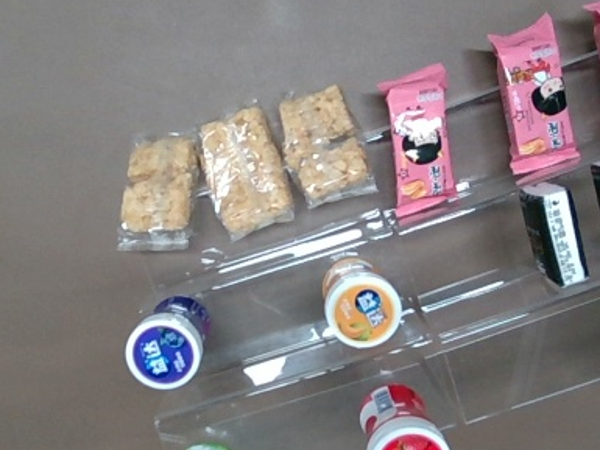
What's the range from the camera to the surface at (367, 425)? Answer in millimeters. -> Approximately 437 millimeters.
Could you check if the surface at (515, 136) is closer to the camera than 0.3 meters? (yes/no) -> No
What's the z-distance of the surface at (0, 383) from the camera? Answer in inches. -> 24.0 inches, roughly.
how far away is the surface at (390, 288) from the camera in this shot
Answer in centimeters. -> 43.2 centimeters.
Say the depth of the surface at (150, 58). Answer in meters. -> 0.579 meters from the camera.
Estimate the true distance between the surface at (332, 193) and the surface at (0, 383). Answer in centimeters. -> Estimated: 40.0 centimeters.
